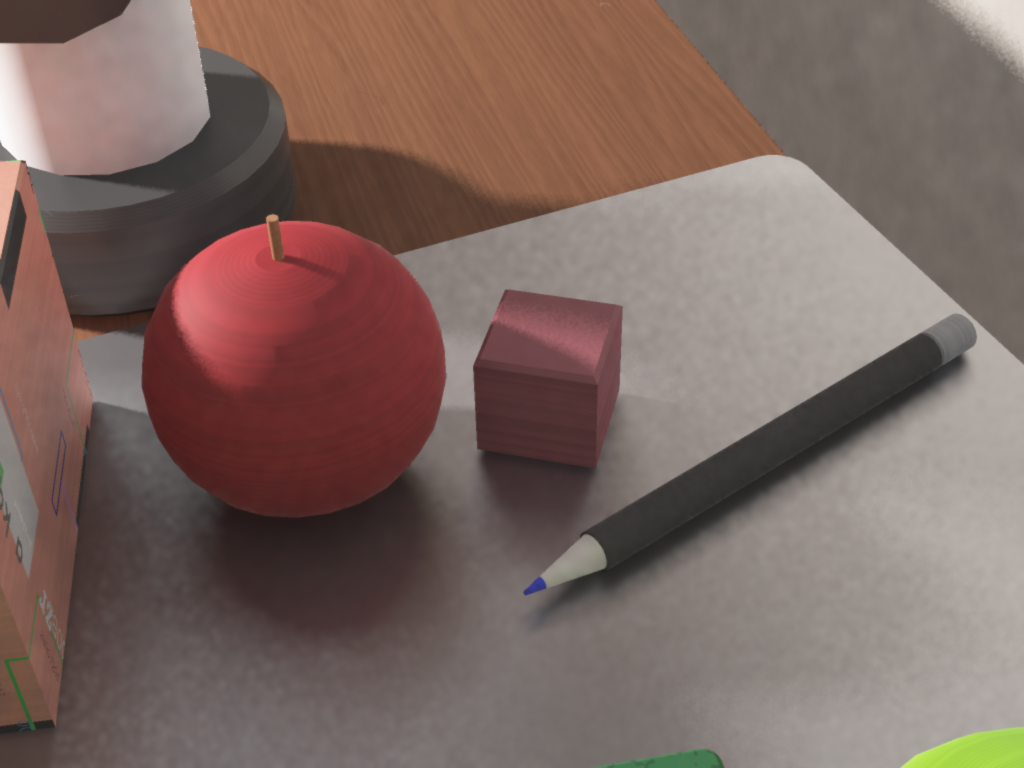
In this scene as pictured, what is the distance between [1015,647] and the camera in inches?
12.10

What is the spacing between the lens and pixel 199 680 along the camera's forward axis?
305 millimetres

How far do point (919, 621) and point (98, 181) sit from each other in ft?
0.772

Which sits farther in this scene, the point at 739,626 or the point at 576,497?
the point at 576,497

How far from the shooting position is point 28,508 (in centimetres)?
29.3

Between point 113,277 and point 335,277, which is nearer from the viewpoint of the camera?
point 335,277

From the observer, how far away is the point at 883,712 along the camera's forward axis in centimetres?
29.6

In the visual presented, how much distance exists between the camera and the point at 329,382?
0.983 ft

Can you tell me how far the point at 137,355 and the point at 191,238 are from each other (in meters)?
0.034

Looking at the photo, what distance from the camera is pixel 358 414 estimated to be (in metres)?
0.303

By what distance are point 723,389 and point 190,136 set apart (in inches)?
6.32

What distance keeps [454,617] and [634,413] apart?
7.7cm

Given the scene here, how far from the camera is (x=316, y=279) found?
306 mm

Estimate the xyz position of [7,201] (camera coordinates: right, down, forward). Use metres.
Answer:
(-0.108, -0.039, 0.311)

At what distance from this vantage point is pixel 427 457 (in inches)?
13.93

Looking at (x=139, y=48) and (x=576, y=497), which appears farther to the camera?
(x=139, y=48)

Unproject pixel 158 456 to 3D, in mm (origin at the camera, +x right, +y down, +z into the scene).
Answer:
(-86, 18, 356)

